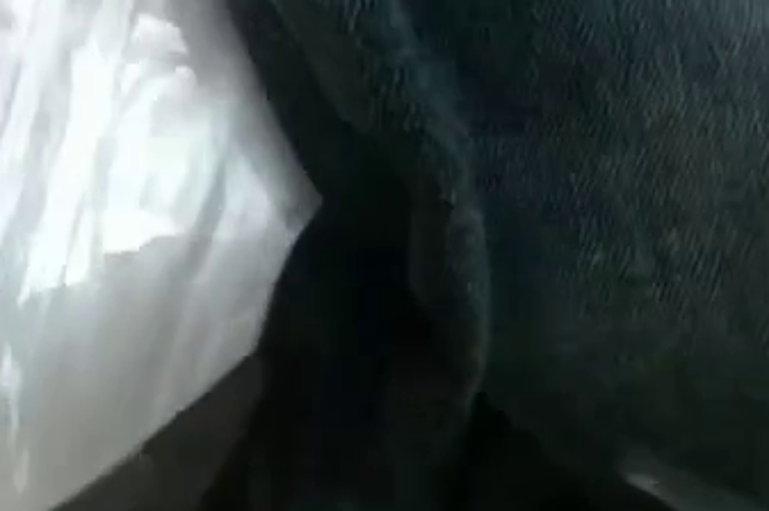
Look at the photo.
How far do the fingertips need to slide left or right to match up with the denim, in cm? right 3.6
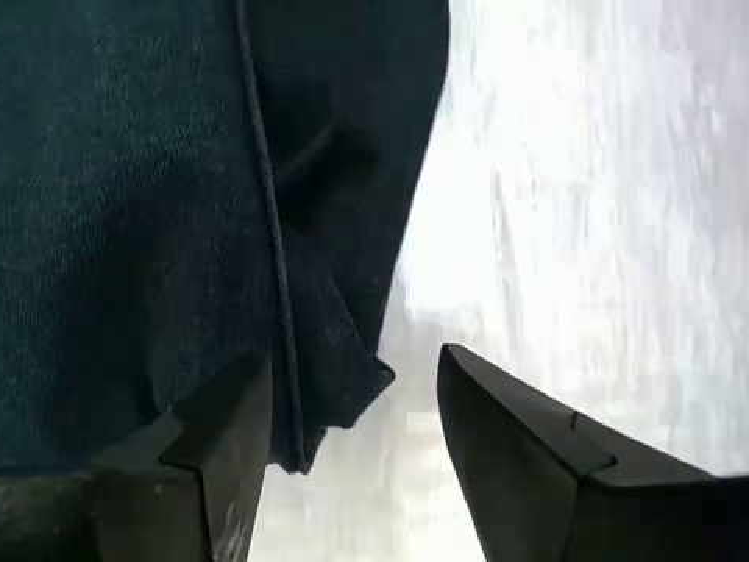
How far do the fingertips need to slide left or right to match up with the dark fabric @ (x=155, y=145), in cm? left 5.5
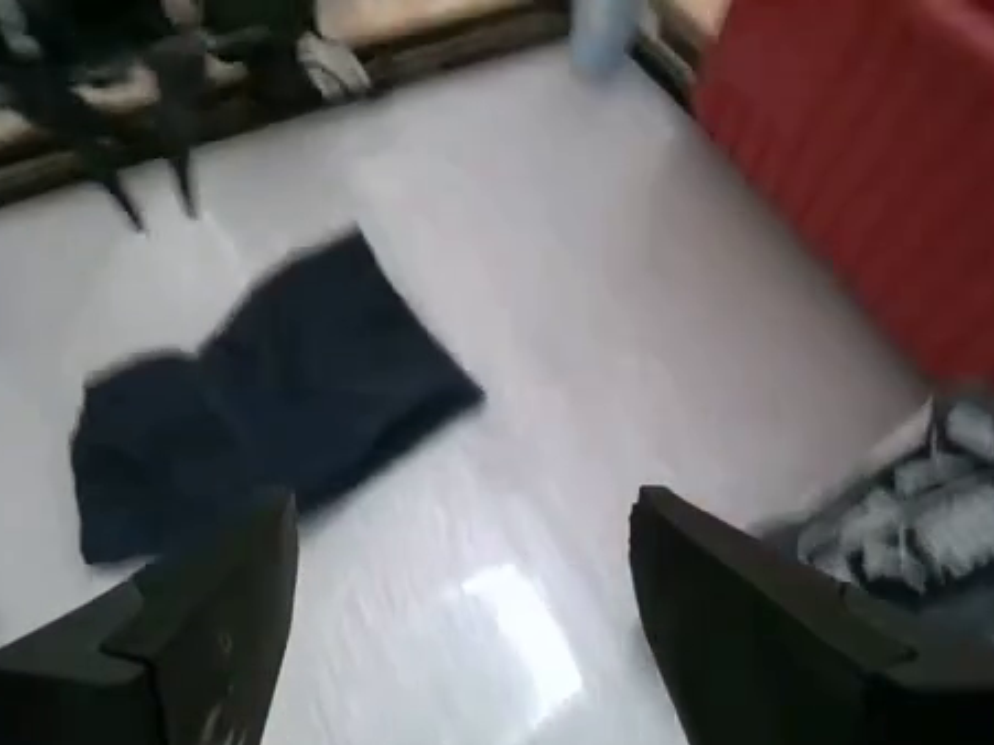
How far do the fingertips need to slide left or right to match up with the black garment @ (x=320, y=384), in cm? left 7.1
